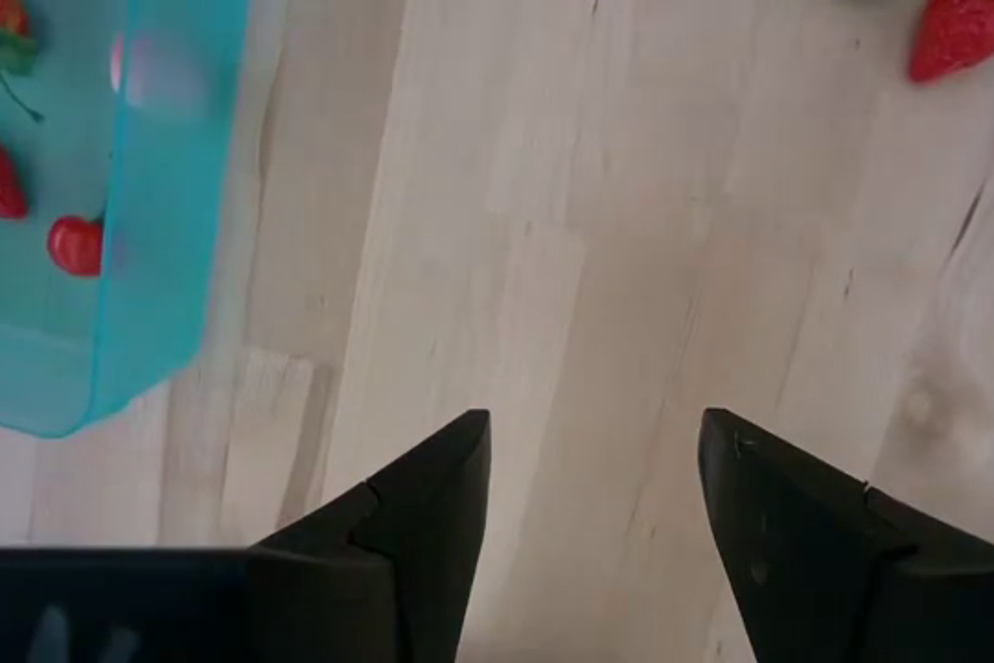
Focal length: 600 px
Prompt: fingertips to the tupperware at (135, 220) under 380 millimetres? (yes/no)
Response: Yes.

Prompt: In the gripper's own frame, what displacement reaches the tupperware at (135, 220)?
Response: Left 154 millimetres, up 24 millimetres, forward 111 millimetres.

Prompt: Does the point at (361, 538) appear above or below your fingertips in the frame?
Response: Below.

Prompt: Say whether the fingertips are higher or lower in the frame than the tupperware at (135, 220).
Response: Lower.

